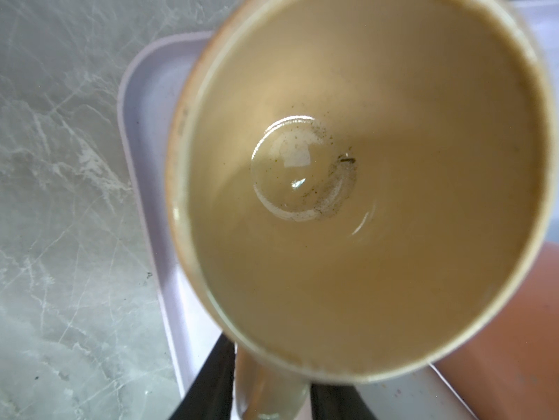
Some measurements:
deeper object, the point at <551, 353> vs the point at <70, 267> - The point at <70, 267>.
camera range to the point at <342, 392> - 6.3 centimeters.
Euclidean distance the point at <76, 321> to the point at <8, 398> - 7.2 centimeters.
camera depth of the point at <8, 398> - 14.9 centimeters.
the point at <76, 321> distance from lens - 14.3 centimeters.
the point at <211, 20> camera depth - 11.8 centimeters.
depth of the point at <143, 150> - 12.1 centimeters.
